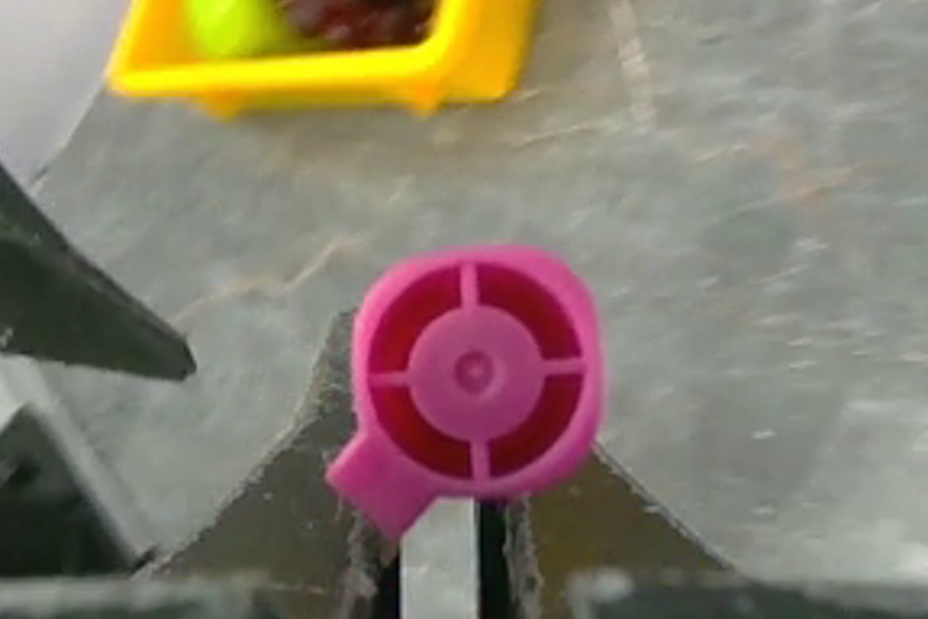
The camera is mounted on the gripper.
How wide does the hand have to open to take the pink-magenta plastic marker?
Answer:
0.018 meters
